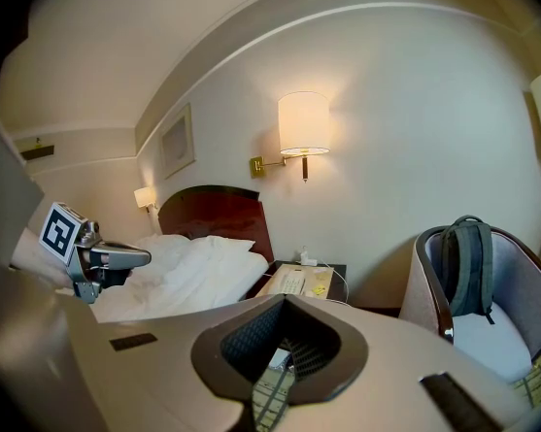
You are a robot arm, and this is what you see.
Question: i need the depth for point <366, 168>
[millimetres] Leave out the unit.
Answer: 639

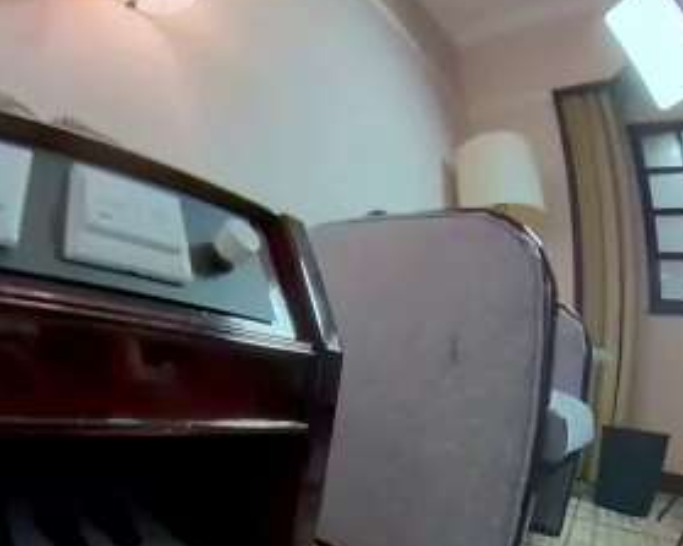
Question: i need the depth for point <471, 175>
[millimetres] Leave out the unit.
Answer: 2002

